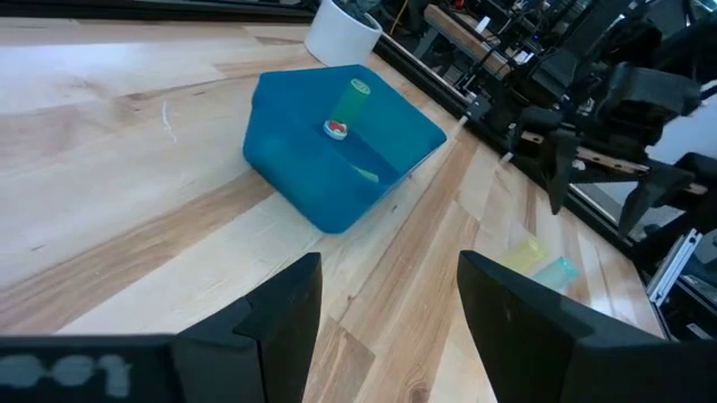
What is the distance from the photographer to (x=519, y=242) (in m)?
0.470

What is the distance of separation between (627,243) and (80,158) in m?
0.828

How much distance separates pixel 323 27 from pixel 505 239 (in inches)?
15.01

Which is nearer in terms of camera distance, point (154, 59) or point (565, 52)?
point (154, 59)

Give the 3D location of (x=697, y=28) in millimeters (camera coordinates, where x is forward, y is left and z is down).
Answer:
(322, -300, -158)

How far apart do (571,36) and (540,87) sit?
0.292 ft

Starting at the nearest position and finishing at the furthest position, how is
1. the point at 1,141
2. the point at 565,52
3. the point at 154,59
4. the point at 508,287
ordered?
the point at 508,287
the point at 1,141
the point at 154,59
the point at 565,52

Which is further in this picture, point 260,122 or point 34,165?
point 260,122

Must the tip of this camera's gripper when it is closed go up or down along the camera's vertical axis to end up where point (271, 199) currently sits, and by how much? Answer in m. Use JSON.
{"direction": "up", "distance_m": 0.023}

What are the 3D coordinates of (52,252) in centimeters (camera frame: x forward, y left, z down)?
(17.5, 15.1, 2.3)

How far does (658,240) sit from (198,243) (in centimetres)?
76.9

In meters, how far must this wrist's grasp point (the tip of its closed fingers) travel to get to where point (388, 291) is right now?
0.178

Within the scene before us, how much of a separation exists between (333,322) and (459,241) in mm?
203

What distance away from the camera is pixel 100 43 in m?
0.297

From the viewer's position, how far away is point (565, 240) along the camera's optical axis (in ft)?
1.852

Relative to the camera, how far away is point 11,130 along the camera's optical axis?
0.206 metres

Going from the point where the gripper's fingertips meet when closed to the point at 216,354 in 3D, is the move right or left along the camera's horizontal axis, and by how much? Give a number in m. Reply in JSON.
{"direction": "left", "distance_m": 0.029}

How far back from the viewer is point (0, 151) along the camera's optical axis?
0.194 m

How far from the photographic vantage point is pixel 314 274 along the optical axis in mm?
92

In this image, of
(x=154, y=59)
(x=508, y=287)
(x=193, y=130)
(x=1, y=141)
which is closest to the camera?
(x=508, y=287)

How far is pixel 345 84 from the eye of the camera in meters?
0.397

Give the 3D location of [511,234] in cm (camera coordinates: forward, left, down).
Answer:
(47.3, -19.6, 3.8)

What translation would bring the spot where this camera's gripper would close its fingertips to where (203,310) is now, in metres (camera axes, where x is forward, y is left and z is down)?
(0.085, 0.096, 0.038)

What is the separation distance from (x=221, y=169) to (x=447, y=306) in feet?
0.703

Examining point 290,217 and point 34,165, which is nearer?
point 34,165

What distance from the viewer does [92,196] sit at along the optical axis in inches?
8.06

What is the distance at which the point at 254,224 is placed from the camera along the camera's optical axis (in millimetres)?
256
